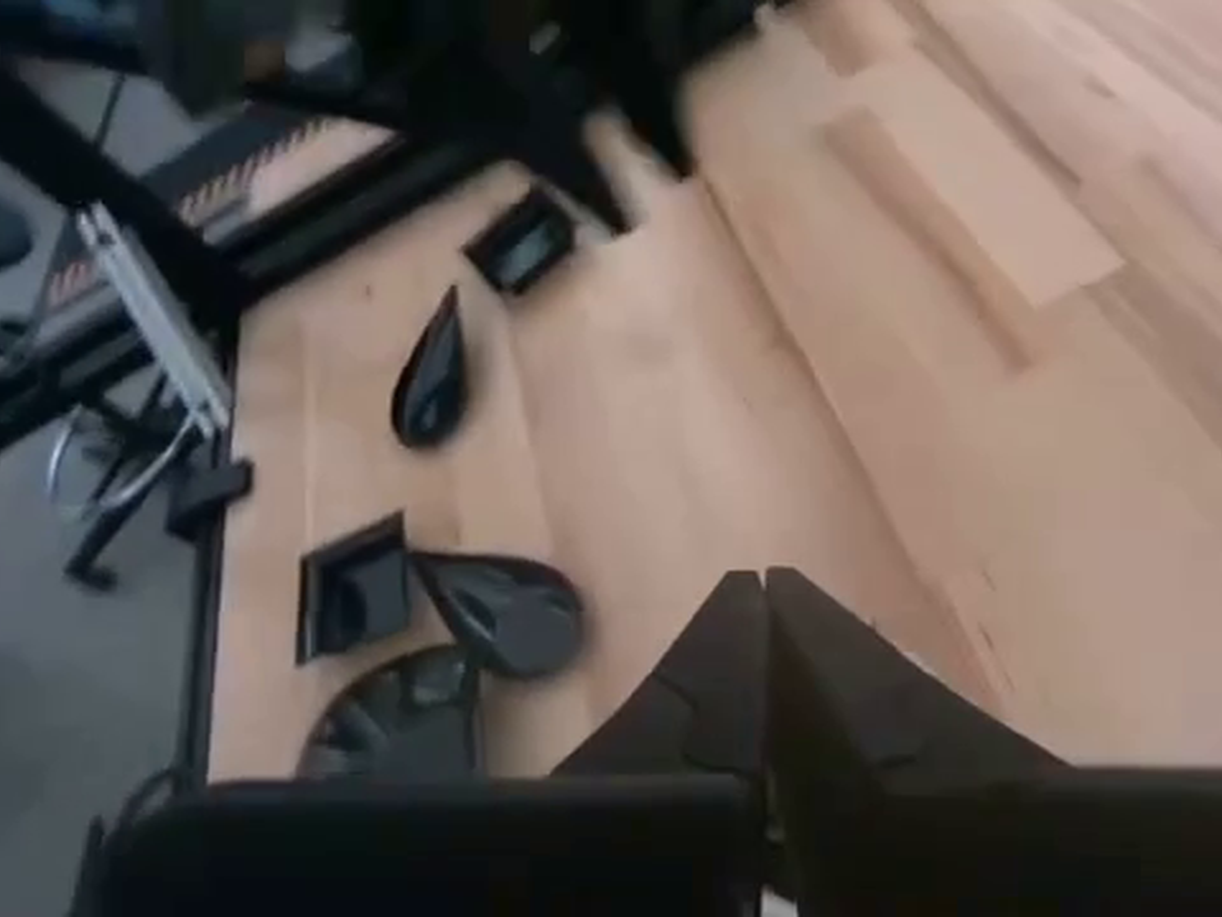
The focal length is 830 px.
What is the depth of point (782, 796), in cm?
9.0
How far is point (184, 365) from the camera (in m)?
0.52
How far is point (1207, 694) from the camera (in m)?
0.25
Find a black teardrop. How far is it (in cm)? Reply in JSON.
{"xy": [507, 602], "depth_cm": 34.9}
